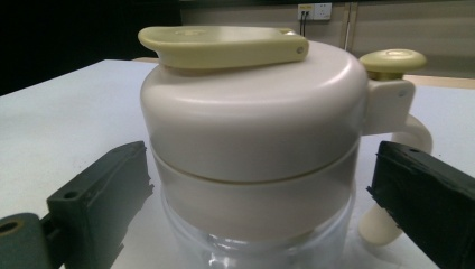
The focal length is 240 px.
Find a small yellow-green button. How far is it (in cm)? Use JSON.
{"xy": [392, 61], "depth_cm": 8.3}
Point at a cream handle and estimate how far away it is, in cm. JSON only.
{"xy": [418, 135], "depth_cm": 8.7}
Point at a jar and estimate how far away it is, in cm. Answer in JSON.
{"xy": [252, 139], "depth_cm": 5.9}
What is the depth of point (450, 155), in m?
0.201
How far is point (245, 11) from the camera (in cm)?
138.3
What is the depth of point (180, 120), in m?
0.062
